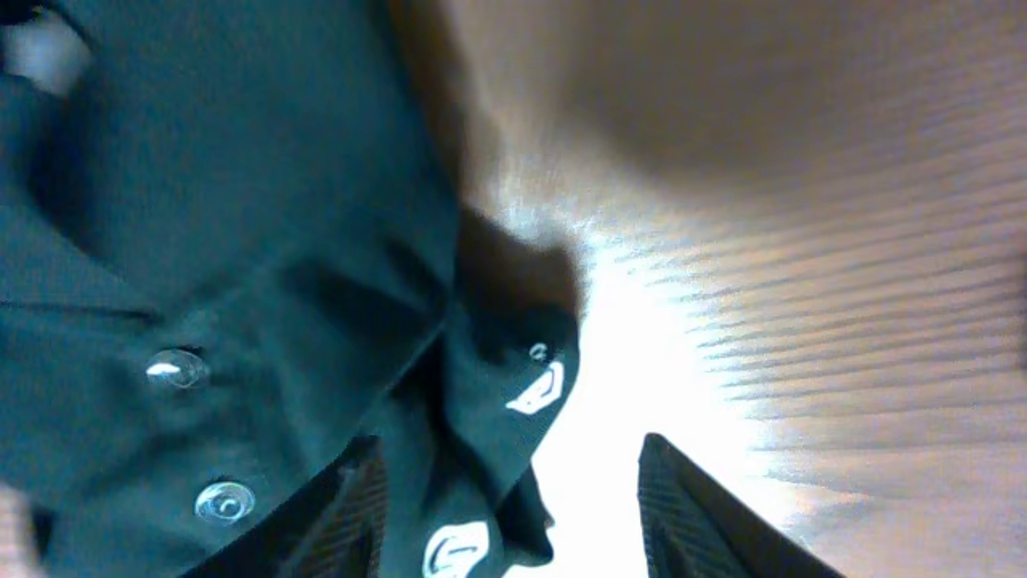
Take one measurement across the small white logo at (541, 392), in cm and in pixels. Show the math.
True span ≈ 1.6 cm
Edge pixels: (521, 411), (562, 373)
Span in pixels = √((562 - 521)² + (411 - 373)²) = 56 px
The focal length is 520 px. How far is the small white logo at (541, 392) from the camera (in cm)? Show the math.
Depth = focal length · true span / span in pixels = 520 · 1.6 / 56 = 14.9 cm
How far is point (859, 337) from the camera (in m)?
0.151
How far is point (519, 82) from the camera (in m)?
0.151
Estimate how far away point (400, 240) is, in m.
0.142
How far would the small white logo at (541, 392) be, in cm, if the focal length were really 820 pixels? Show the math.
Depth = focal length · true span / span in pixels = 820 · 1.6 / 56 = 23.4 cm
